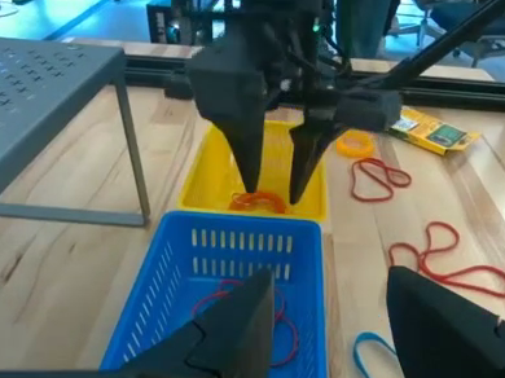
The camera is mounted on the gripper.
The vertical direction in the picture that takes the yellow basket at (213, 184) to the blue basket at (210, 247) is down.
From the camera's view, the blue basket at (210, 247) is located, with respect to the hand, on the left.
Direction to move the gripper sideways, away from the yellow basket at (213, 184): right.
